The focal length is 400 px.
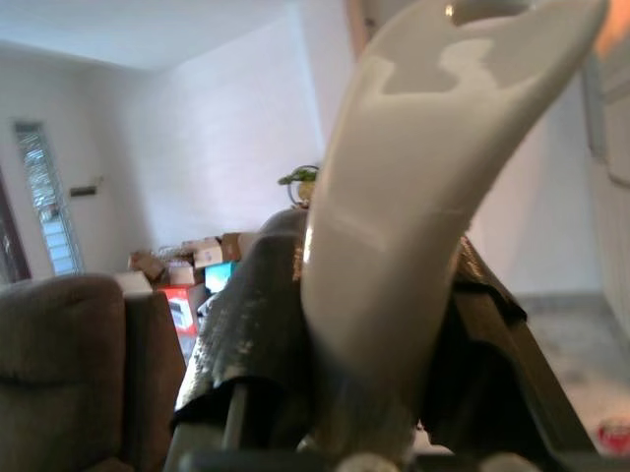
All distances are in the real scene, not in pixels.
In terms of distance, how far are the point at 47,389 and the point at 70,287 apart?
227 millimetres

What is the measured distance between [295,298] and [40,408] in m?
1.080

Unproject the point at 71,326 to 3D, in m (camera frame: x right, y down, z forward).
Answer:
(-0.545, 0.210, 0.891)

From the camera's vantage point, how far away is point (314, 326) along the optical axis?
68 millimetres

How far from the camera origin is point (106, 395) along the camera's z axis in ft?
2.971

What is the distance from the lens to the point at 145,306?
1019 millimetres

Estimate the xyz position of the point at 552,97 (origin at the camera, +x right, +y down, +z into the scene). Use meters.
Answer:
(0.043, -0.025, 0.072)

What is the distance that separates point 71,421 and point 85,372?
102 millimetres

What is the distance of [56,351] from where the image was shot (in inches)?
34.88

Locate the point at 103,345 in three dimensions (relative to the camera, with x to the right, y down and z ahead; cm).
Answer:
(-48.5, 25.8, 91.5)

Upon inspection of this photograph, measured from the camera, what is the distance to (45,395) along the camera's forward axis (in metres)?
0.888

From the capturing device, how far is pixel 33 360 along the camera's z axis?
35.35 inches

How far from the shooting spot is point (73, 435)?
86.5 centimetres

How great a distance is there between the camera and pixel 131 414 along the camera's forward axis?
0.945m

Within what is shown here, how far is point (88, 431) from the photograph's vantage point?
875 mm
